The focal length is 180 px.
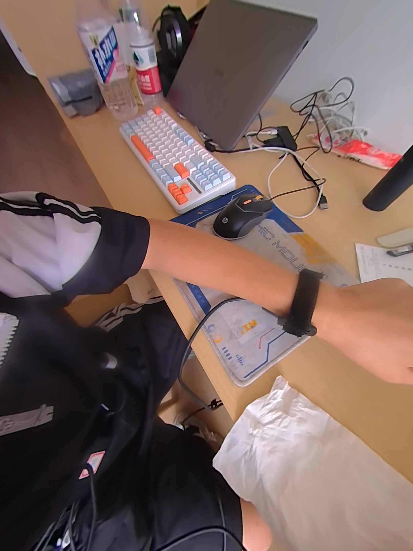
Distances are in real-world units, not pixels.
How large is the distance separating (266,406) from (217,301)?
0.456 feet

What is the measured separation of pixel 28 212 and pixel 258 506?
0.390 meters

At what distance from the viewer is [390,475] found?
7.05 inches

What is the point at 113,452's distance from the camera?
0.319 m

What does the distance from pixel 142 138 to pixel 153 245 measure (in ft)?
1.268

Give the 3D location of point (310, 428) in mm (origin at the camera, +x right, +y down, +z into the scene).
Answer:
(115, 170, 197)

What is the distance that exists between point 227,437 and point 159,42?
1192 mm

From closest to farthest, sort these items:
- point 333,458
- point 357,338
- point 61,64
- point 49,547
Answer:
point 357,338 < point 333,458 < point 49,547 < point 61,64

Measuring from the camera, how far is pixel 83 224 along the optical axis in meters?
0.203

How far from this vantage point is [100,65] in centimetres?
48.9

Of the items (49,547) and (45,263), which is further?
(49,547)

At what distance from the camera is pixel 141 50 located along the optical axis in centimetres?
50.8

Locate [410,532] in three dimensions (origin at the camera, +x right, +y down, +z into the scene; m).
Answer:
(0.186, 0.235, 0.162)

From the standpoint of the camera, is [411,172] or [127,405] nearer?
[411,172]

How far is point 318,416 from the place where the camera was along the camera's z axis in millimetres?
201

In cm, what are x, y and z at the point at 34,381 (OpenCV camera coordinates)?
(-19.6, 12.1, 20.2)

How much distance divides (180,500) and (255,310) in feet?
1.321

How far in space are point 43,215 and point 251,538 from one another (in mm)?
610

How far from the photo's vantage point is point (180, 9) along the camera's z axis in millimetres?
572

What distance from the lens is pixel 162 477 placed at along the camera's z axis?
34.9 cm

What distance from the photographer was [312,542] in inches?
6.35

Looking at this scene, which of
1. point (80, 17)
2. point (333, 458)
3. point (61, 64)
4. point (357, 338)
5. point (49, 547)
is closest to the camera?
point (357, 338)

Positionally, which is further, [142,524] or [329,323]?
[142,524]
